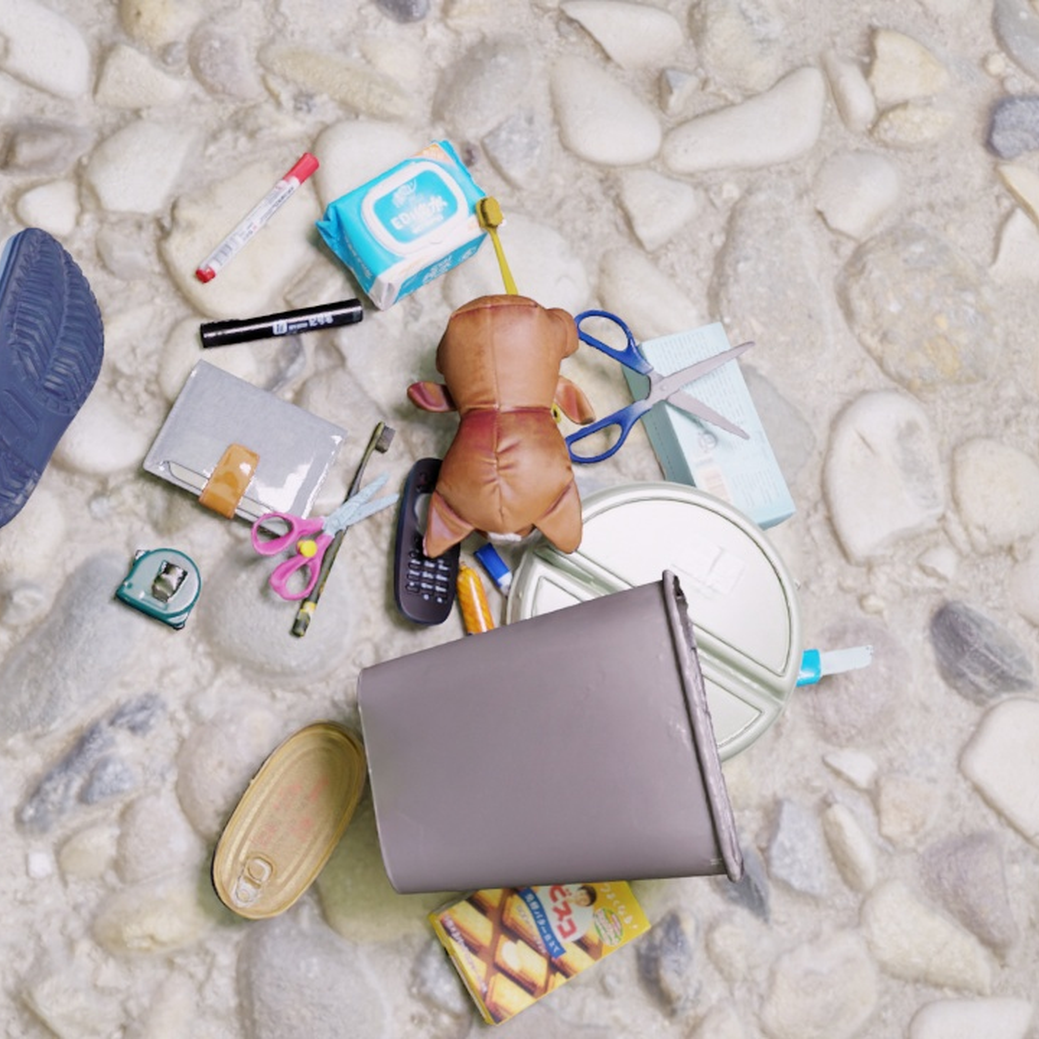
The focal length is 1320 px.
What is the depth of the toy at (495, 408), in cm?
100.9
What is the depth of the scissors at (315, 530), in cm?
99.9
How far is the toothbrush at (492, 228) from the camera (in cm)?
105.9
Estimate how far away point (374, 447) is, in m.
1.015
